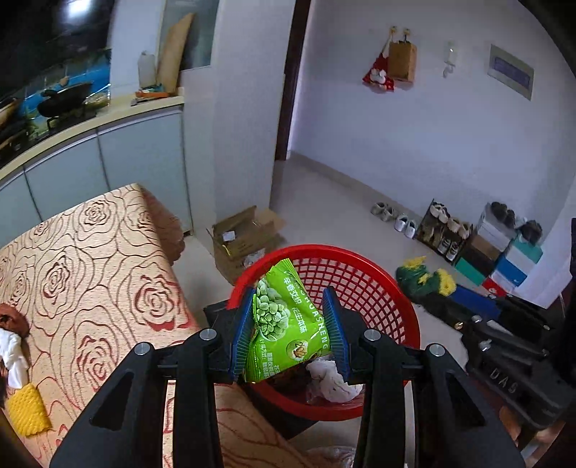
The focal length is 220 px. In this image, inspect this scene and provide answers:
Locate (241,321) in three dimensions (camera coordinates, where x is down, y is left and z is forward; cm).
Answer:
(3.5, 2.0, 8.8)

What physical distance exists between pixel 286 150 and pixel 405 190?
1.283m

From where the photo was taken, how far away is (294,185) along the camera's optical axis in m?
1.839

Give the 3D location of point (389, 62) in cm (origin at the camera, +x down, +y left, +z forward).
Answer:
(-131.4, -75.5, 111.8)

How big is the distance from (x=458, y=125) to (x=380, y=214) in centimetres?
96.5

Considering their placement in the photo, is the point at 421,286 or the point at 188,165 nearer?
the point at 421,286

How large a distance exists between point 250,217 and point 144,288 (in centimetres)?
88.0

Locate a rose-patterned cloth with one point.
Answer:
(90, 266)

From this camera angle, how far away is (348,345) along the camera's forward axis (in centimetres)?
7.4

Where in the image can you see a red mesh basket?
[374, 284]

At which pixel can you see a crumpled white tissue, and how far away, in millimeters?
[334,381], 205 millimeters

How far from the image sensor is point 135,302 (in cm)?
17.5

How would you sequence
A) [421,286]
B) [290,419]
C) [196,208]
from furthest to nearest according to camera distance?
[196,208]
[290,419]
[421,286]

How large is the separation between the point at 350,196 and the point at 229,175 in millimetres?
1253

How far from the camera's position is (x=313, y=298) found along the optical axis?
0.328 metres

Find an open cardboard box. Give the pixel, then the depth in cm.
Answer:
[244, 237], 96.8 cm

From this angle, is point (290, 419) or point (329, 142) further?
point (329, 142)

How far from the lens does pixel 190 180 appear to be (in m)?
0.958

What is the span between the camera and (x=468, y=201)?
1.245 metres

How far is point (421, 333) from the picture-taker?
2.973ft

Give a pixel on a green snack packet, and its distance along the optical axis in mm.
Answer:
[284,316], 104 mm

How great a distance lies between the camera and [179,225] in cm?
51.5
